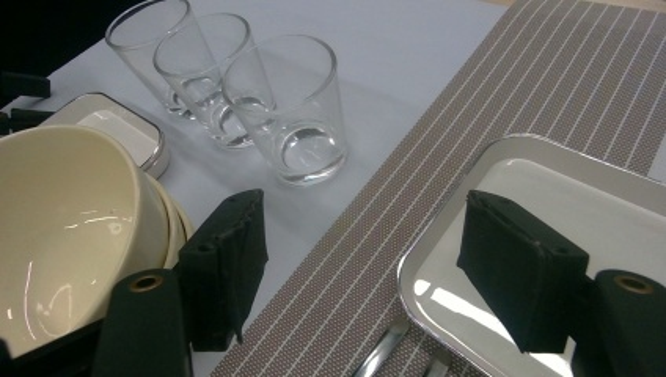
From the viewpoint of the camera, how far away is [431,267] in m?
0.210

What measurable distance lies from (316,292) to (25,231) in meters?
0.166

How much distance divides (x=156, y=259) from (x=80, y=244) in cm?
7.7

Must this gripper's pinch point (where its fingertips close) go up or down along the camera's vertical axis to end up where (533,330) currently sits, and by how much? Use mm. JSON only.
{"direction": "down", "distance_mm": 23}

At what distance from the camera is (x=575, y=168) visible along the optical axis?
0.224 m

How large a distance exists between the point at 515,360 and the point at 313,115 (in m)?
0.173

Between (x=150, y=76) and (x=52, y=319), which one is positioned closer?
(x=52, y=319)

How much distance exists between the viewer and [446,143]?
0.261 m

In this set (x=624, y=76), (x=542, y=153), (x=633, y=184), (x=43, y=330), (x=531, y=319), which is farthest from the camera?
(x=624, y=76)

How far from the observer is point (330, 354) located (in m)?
0.196

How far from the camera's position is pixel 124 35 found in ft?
0.964

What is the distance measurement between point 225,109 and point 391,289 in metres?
0.174

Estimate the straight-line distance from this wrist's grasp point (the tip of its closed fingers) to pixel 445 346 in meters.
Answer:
0.114

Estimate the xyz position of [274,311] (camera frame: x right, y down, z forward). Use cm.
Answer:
(-3.6, 7.7, 21.5)

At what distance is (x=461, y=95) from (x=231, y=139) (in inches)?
7.74

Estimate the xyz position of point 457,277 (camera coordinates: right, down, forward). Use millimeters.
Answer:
(76, 53, 205)

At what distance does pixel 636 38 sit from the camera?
0.937ft

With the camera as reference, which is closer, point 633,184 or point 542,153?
point 633,184

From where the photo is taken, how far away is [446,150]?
0.258 m

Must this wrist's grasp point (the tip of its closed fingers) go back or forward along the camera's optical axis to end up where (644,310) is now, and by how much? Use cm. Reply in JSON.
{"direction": "back", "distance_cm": 5.3}

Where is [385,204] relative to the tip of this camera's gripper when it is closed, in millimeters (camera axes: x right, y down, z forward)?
(29, 2, 129)

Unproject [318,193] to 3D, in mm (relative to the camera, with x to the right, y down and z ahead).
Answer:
(-10, 3, 257)

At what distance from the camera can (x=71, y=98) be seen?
0.389 meters

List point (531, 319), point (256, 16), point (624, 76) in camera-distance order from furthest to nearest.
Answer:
point (256, 16) > point (624, 76) > point (531, 319)

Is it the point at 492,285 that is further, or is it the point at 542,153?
the point at 542,153

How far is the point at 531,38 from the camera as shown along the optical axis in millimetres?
307
